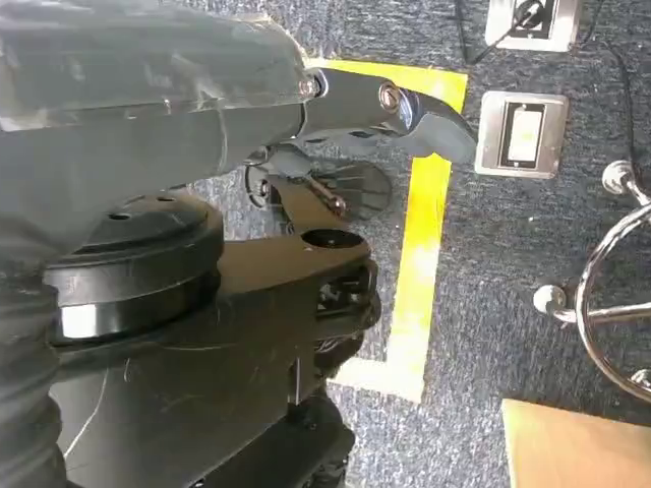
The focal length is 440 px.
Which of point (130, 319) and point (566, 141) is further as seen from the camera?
point (566, 141)

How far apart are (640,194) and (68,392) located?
491 mm

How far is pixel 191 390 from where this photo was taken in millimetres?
180

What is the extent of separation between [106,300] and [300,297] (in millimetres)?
92

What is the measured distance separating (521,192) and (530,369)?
0.697 ft

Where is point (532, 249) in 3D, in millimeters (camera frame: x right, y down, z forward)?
(234, 6, 479)

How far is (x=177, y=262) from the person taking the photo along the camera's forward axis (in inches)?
6.49

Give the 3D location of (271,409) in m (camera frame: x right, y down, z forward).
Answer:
(-0.026, 0.082, 0.222)

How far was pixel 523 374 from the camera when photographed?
0.508 metres

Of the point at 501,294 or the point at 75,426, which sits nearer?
the point at 75,426

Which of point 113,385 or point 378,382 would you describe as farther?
point 378,382

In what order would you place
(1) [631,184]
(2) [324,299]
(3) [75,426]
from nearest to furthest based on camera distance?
1. (3) [75,426]
2. (2) [324,299]
3. (1) [631,184]

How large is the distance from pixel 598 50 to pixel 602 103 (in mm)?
52

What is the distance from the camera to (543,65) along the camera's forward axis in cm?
43.4

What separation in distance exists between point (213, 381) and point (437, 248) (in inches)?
14.44

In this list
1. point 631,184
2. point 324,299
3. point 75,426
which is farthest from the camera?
point 631,184

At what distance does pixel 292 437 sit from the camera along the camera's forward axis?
0.304 metres

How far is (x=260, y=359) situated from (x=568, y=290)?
40.7 cm

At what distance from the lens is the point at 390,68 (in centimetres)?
46.8

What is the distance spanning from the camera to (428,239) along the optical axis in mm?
505

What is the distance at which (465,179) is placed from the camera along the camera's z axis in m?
0.481

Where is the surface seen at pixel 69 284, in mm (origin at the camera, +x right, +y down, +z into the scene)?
(-81, 13, 147)

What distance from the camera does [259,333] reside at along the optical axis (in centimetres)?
20.3
